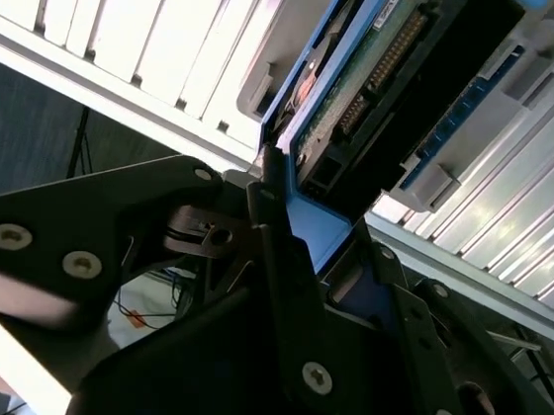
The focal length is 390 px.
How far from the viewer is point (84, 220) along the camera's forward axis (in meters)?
0.076

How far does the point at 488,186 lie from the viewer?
1.195 feet

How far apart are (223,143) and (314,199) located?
0.748ft

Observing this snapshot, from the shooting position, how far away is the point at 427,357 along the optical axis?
81 mm

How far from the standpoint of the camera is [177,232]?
4.08 inches

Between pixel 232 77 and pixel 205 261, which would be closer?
pixel 205 261

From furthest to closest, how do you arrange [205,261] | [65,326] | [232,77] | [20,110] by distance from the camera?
[20,110] > [232,77] > [205,261] > [65,326]

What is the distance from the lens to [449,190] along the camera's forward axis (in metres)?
0.334

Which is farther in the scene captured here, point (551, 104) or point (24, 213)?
point (551, 104)

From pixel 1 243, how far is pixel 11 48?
0.318 m

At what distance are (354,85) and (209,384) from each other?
0.098m

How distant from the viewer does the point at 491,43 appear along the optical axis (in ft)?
0.346

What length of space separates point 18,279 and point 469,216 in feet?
1.292

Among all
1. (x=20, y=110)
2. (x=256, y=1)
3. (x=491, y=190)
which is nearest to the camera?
(x=256, y=1)

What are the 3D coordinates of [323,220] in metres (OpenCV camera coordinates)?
(0.016, 0.005, 0.130)

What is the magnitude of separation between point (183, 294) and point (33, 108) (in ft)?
2.277

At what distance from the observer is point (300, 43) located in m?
0.296

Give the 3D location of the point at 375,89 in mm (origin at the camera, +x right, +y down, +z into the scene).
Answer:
(29, -35, 116)

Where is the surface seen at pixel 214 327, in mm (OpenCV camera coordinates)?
(-12, 22, 72)

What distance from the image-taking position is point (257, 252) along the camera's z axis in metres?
0.091

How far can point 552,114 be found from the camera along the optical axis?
1.084 feet

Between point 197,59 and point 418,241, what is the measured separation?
0.886 ft

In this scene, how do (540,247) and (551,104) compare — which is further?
(540,247)
